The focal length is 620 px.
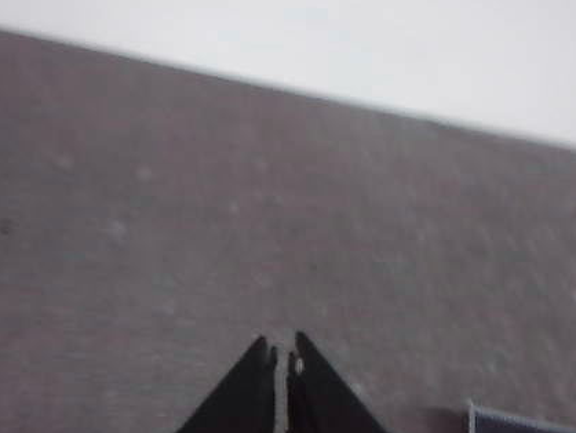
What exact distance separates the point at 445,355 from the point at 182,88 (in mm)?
380

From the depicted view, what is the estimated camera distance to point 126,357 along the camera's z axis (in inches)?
15.95

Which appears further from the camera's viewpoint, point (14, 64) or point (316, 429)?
point (14, 64)

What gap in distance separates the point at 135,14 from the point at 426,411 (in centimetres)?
48.0

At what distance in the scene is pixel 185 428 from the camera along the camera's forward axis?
0.089 metres

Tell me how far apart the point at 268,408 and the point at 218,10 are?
2.030 ft

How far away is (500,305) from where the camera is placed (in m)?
0.566

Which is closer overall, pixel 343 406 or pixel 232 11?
pixel 343 406

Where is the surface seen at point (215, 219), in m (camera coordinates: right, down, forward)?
(-0.061, 0.003, 0.529)

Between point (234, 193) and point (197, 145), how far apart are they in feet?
0.234

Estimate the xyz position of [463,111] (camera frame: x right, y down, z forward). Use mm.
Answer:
(222, -134, 795)

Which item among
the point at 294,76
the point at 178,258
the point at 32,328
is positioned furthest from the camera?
the point at 294,76

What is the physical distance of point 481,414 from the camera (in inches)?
18.32

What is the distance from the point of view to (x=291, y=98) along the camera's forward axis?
0.724 meters

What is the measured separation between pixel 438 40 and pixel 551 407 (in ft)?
1.378

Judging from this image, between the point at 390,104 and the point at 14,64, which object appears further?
the point at 390,104

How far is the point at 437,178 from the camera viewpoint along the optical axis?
2.268ft

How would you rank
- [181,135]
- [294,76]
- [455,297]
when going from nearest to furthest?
[455,297] → [181,135] → [294,76]

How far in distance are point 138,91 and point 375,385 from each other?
0.374 m

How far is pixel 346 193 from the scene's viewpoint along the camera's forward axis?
0.617m

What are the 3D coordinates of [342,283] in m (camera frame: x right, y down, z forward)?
(0.045, 0.056, 0.521)

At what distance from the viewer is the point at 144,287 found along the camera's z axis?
1.481 feet

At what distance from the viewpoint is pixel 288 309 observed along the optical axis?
48.1 cm
